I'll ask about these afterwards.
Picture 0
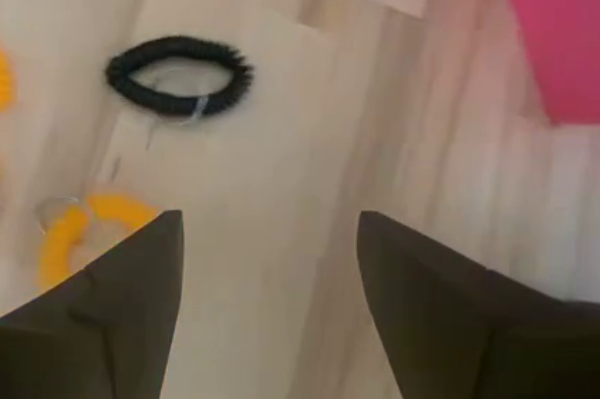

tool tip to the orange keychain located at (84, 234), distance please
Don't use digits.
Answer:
One hundred ten millimetres.
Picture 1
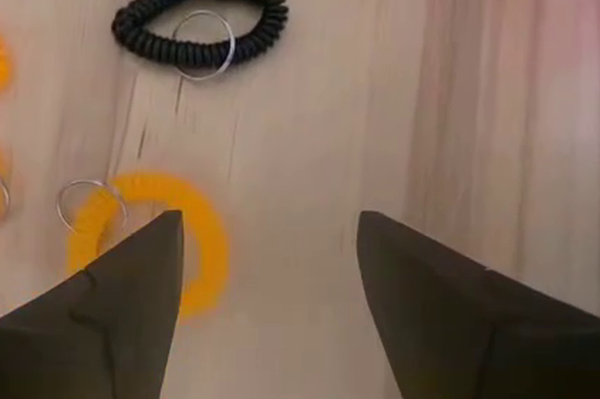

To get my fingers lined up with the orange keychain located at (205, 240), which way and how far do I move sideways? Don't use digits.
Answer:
Left: twenty millimetres.
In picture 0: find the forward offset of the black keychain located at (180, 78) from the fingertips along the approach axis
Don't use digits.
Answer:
One hundred eight millimetres.
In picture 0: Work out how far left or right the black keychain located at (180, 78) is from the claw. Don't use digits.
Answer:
Left: thirty-four millimetres.
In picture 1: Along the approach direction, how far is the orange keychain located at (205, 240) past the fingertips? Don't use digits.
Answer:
Forty-six millimetres.
